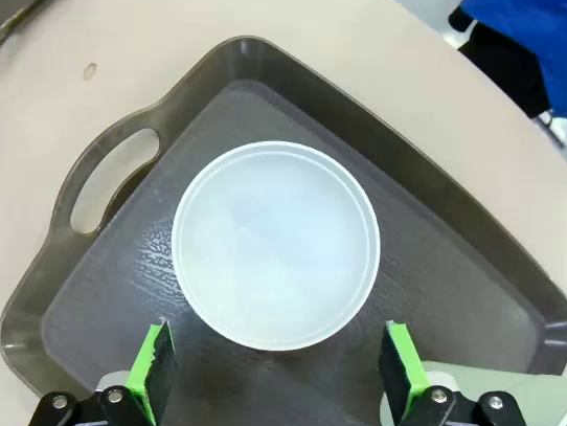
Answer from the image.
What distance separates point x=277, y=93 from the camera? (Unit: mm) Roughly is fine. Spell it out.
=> two hundred seventy-eight millimetres
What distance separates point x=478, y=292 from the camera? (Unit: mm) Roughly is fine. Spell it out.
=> two hundred seventy-five millimetres
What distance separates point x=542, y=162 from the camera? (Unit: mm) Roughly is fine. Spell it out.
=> three hundred twenty millimetres
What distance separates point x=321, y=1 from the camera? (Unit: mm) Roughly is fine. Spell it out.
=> three hundred eleven millimetres
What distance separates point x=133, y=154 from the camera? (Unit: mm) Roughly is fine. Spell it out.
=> two hundred fifty-five millimetres
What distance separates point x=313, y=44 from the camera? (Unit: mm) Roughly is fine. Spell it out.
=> two hundred ninety-eight millimetres
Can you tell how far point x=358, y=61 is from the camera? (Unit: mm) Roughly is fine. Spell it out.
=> three hundred two millimetres
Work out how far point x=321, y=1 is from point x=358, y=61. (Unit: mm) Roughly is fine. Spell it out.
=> seventy-one millimetres
